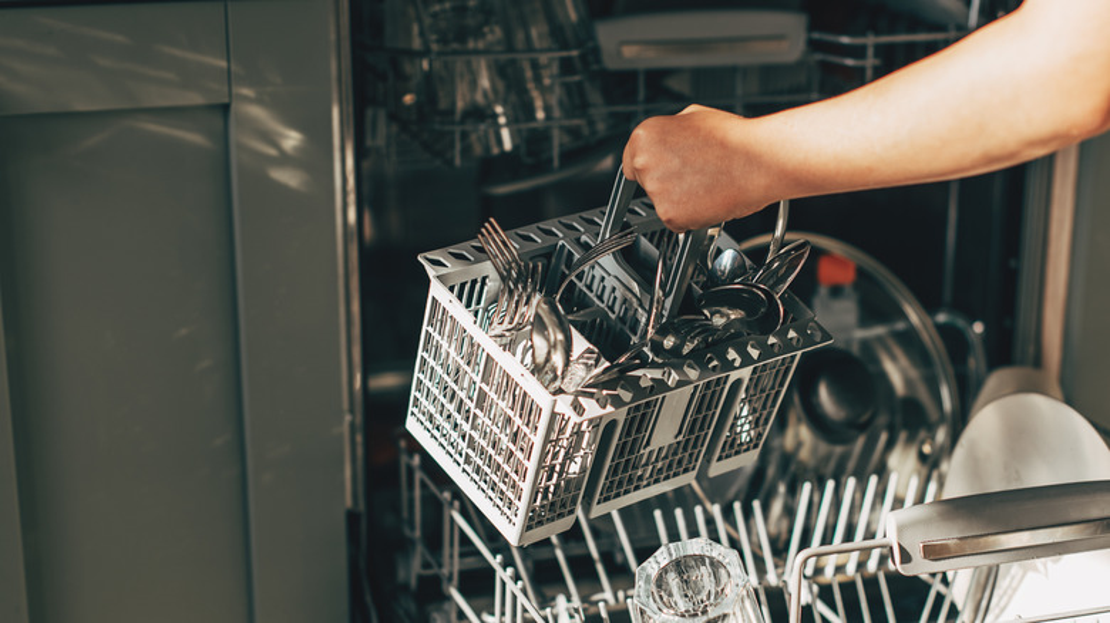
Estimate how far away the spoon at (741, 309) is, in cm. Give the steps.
Edge pixels: (699, 309), (783, 306)
Actual size across the line of sight ≈ 5.8 cm
Size in the image = √((783 − 699)² + (309 − 306)²) = 84 px
Focal length ≈ 1160 px
Distance from the camera = focal length × actual size / size in the image = 1160 × 5.8 / 84 = 80.1 cm
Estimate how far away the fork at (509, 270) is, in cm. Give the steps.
Edge pixels: (491, 217), (504, 337)
Actual size across the line of sight ≈ 8.5 cm
Size in the image = √((504 − 491)² + (337 − 217)²) = 121 px
Distance from the camera = focal length × actual size / size in the image = 1160 × 8.5 / 121 = 81.5 cm
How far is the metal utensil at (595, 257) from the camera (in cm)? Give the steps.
Edge pixels: (552, 295), (634, 229)
Actual size across the line of sight ≈ 7.2 cm
Size in the image = √((634 − 552)² + (295 − 229)²) = 105 px
Distance from the camera = focal length × actual size / size in the image = 1160 × 7.2 / 105 = 79.5 cm
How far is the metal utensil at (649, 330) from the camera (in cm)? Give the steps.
Edge pixels: (661, 256), (582, 387)
Actual size across the line of sight ≈ 10.1 cm
Size in the image = √((661 − 582)² + (387 − 256)²) = 153 px
Distance from the camera = focal length × actual size / size in the image = 1160 × 10.1 / 153 = 76.6 cm
